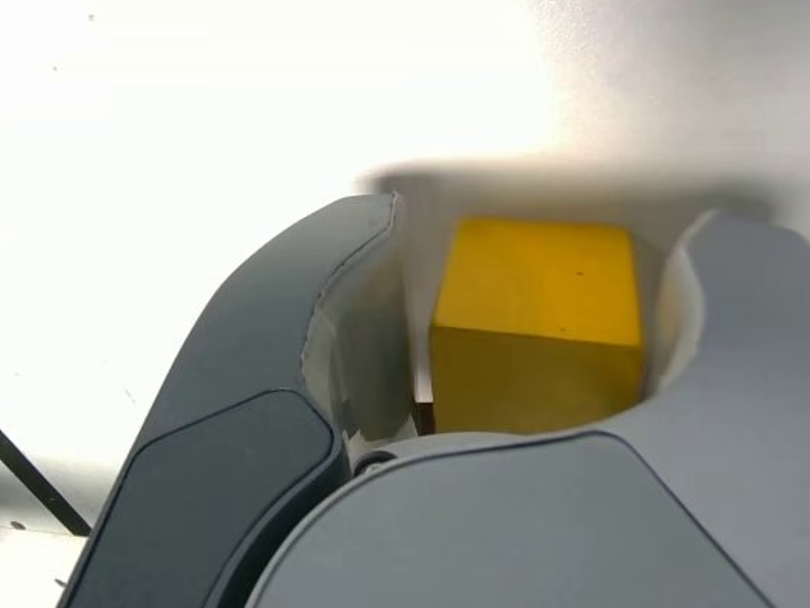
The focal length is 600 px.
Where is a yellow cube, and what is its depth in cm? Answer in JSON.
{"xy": [535, 344], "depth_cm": 11.2}
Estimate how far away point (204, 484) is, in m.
0.067
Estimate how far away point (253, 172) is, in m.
0.153
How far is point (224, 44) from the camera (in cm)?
13.4
